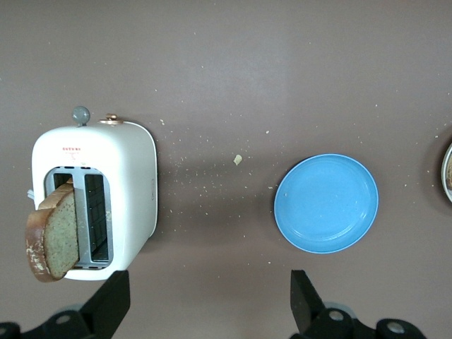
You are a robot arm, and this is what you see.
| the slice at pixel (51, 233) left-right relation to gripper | left |
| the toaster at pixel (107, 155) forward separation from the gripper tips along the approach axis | 7.9 in |
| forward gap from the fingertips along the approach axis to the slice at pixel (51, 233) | 6.1 in |
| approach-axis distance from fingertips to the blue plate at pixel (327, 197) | 14.5 in |
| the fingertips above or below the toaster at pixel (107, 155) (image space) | below |
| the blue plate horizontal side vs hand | right |
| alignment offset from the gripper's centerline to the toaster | 5.8 in to the left; 2.6 in up |
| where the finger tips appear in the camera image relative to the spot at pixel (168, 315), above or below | above |
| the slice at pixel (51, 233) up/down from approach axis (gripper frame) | 0.9 in down |
